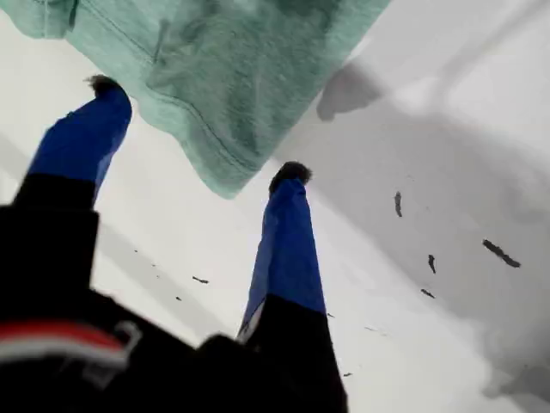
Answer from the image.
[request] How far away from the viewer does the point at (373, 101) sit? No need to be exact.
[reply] Roughly 5 inches.
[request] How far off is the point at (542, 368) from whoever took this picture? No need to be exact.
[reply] Roughly 7 inches.
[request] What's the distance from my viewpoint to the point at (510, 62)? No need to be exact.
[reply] Roughly 5 inches.
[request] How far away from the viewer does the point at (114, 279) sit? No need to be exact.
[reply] Roughly 11 inches.
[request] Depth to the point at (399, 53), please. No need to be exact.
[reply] Roughly 5 inches.
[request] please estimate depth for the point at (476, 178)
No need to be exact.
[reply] Roughly 6 inches.
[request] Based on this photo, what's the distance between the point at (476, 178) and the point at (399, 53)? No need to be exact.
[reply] Roughly 2 inches.
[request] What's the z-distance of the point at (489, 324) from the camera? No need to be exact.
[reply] Roughly 7 inches.
